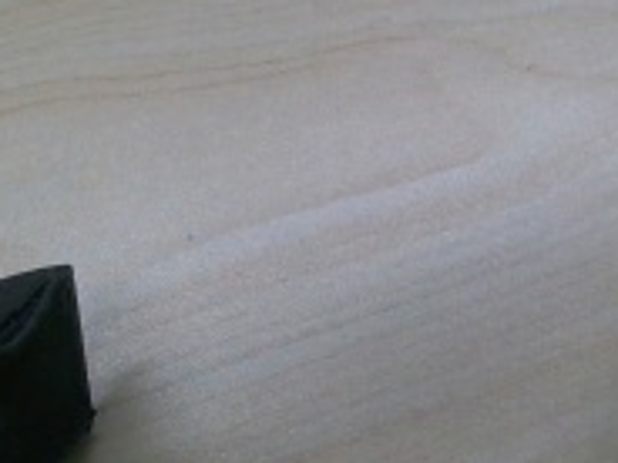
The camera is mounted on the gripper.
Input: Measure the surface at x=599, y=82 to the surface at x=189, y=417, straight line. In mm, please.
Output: approximately 88 mm
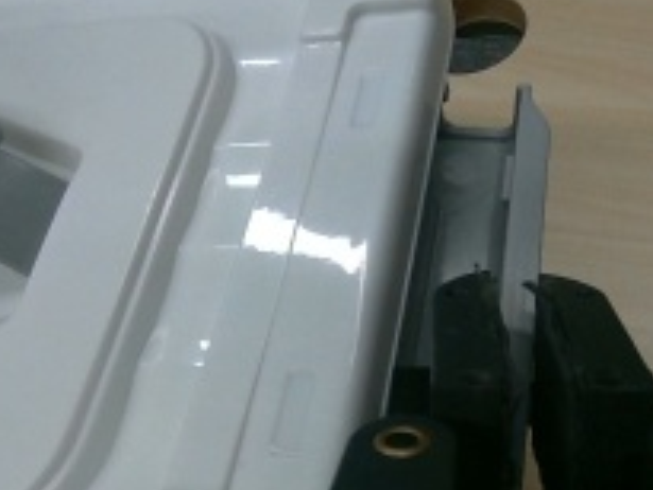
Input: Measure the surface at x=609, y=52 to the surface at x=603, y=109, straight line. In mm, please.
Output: approximately 30 mm
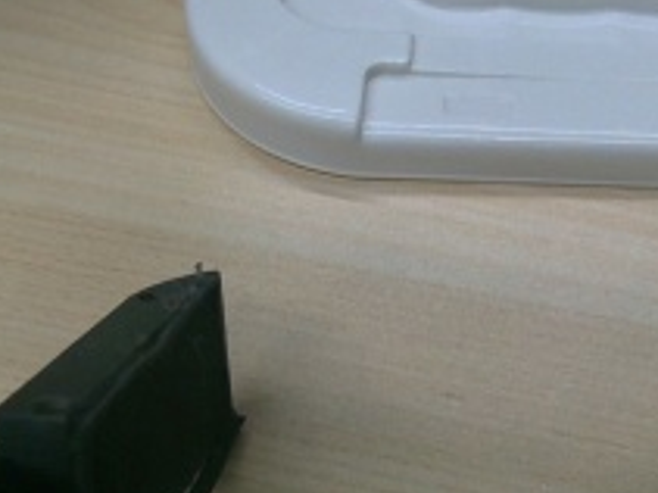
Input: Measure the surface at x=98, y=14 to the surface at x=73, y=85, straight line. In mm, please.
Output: approximately 20 mm
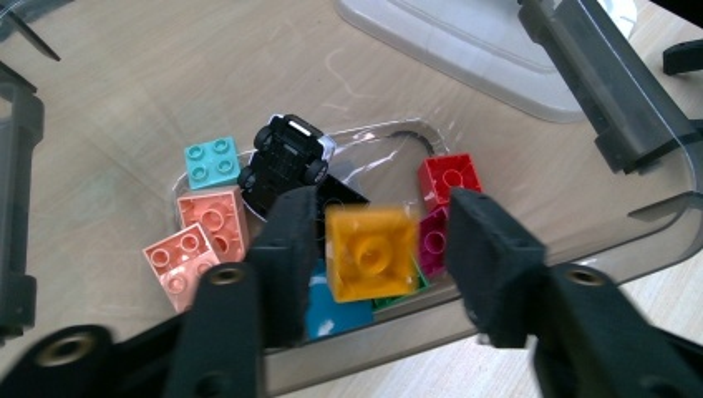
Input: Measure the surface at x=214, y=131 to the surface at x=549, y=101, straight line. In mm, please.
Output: approximately 251 mm
